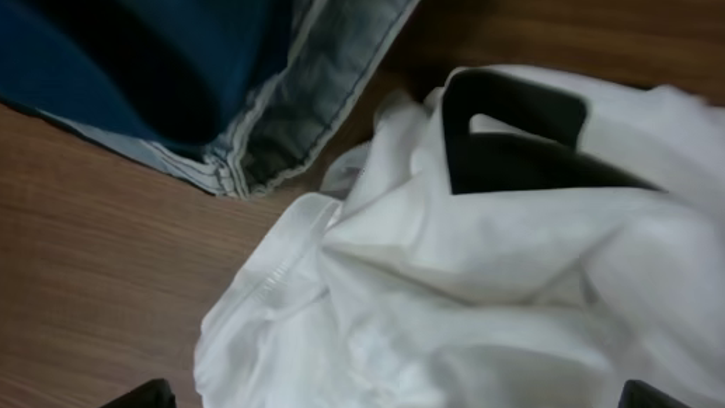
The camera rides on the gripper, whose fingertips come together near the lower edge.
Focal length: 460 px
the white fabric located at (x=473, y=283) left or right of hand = right
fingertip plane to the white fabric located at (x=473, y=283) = 0.103 m
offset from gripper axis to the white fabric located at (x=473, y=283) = right 0.033 m and down 0.033 m
